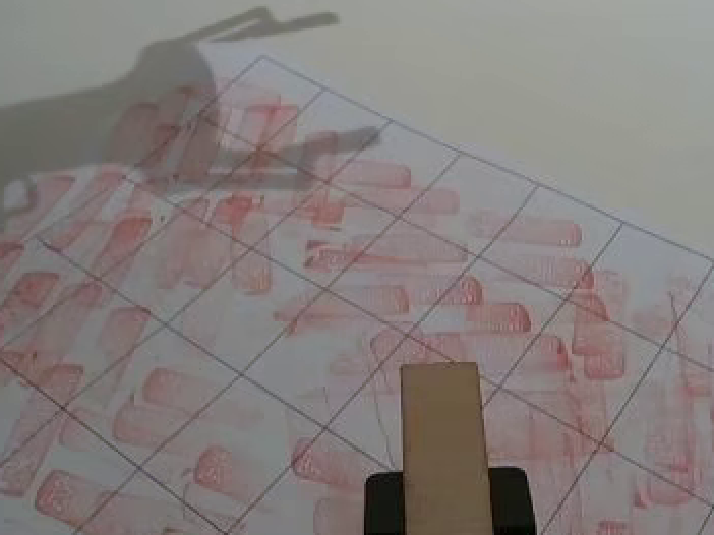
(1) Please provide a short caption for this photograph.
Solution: A tan, flat-sided object is positioned over a sheet of lined paper covered in smudged marks.
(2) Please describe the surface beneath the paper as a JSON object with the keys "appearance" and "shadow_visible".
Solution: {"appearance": "plain, pale surface", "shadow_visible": true}
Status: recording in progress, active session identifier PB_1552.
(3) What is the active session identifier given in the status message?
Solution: The active session identifier is PB_1552.
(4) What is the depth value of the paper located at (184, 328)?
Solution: Approximately 0.234 m.
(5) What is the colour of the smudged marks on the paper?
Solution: The smudged marks are a pinkish red.
